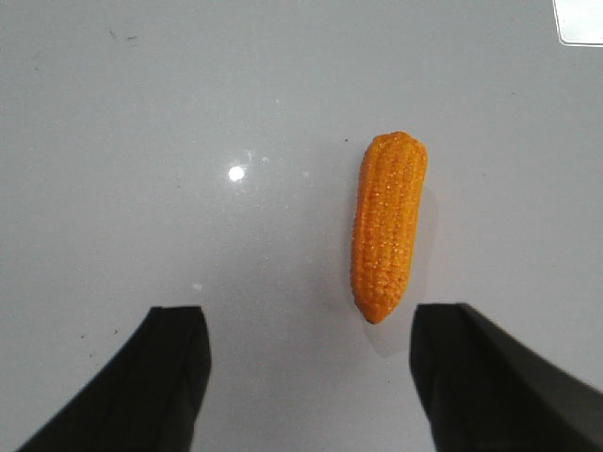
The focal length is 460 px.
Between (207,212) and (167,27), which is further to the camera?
(167,27)

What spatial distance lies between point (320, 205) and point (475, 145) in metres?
0.132

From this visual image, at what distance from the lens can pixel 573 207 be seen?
0.340 metres

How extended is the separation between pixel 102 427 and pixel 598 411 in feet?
0.255

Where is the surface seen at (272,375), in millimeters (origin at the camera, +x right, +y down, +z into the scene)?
(-17, 105, 305)

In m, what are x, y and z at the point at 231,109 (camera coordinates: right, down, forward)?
(-0.058, -0.091, 0.400)

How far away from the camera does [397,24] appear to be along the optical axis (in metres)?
0.429

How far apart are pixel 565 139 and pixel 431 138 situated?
10.2cm

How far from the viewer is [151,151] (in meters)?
0.388

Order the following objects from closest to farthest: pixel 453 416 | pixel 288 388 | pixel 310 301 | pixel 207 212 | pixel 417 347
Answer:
pixel 453 416
pixel 417 347
pixel 288 388
pixel 310 301
pixel 207 212

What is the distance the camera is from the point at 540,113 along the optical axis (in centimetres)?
37.7

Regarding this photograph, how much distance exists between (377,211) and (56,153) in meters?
0.274

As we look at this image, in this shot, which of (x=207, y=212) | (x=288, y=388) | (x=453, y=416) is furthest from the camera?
(x=207, y=212)

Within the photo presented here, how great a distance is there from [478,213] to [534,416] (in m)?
0.286

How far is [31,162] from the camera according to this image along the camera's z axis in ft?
1.281

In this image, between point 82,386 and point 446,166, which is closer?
point 82,386

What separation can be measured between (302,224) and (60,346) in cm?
18.8

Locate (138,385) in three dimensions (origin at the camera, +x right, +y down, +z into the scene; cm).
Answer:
(-2.9, 3.1, 8.4)

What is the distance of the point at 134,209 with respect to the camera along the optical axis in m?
0.364

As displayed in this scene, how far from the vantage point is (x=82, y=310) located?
13.07 inches

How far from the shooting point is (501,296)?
0.316m

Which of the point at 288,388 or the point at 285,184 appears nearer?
the point at 288,388

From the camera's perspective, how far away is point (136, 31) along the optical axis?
1.474 feet
